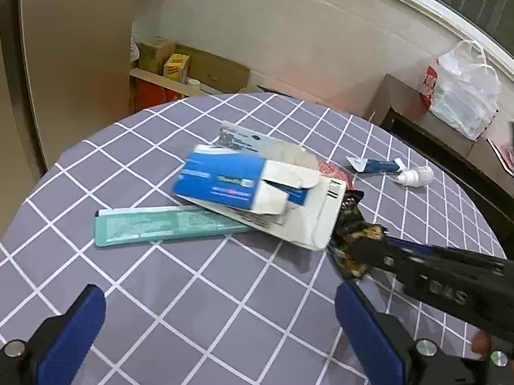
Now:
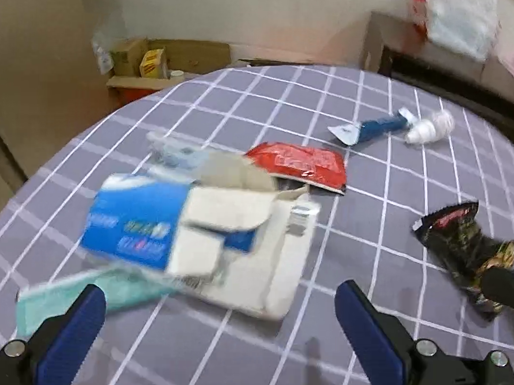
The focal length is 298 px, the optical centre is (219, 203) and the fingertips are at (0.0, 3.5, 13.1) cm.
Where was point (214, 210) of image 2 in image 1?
[283, 175]
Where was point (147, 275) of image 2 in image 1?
[229, 213]
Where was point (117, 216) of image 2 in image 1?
[212, 170]
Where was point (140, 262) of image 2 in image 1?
[229, 202]
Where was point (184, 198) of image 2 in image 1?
[263, 165]
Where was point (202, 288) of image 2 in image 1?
[269, 226]
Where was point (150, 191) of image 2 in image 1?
[236, 158]
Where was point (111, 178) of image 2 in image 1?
[204, 144]
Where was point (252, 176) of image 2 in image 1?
[305, 159]
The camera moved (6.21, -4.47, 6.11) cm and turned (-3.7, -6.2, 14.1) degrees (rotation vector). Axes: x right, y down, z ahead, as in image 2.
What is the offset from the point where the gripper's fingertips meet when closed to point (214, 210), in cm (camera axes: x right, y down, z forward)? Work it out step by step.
In image 1: (283, 175)
Lens distortion: small
Corrected for the turn = (283, 175) rotated by (3.7, 6.2, -14.1) degrees = (307, 135)
Shift in x = 307 - 214 = 93 px
Pixels from centre = 307 - 219 = 88 px
Depth = (focal length × move right - pixels from centre × move ahead) / shift = (298 × 6.21 - 88 × 6.11) / 93 = (1850.58 - 537.68) / 93 = 1312.9 / 93 = 14.1 cm
Right of the camera = (x - centre x) × depth / focal length = (214 - 219) × 14.1 / 298 = -0.2 cm
Down from the camera = (y - centre y) × depth / focal length = (210 - 203) × 14.1 / 298 = 0.3 cm
Offset = (right, down, depth) - fingertips = (-0.2, 0.3, 14.1) - (0.0, 3.5, 13.1) = (-0.2, -3.2, 1.0) cm
If I closed now, would that point be between the fingertips? no
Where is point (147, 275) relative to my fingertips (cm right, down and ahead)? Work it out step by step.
In image 1: (229, 213)
Lens distortion: small
Corrected for the turn = (229, 213) rotated by (3.7, 6.2, -14.1) degrees = (261, 187)
Shift in x = 261 - 147 = 114 px
Pixels from centre = 261 - 219 = 42 px
Depth = (focal length × move right - pixels from centre × move ahead) / shift = (298 × 6.21 - 42 × 6.11) / 114 = (1850.58 - 256.62) / 114 = 1593.96 / 114 = 14.0 cm
Right of the camera ≈ -3.5 cm
Down from the camera ≈ 3.5 cm
Offset = (right, down, depth) - fingertips = (-3.5, 3.5, 14.0) - (0.0, 3.5, 13.1) = (-3.5, 0.0, 0.9) cm
If I closed now, would that point be between the fingertips? maybe
